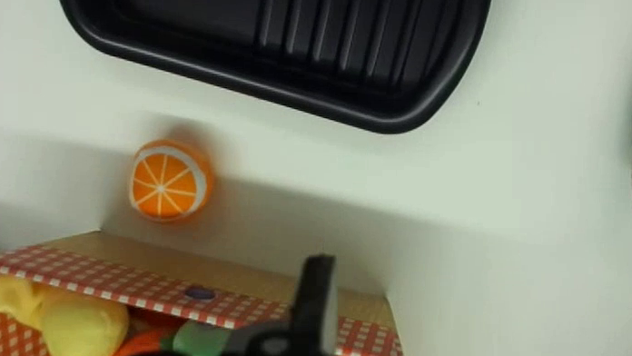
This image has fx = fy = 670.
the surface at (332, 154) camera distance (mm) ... 438
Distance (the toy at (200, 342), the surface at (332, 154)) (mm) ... 143
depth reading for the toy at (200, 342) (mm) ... 392
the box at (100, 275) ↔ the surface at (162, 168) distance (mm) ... 75
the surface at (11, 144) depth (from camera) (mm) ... 500
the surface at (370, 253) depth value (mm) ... 459
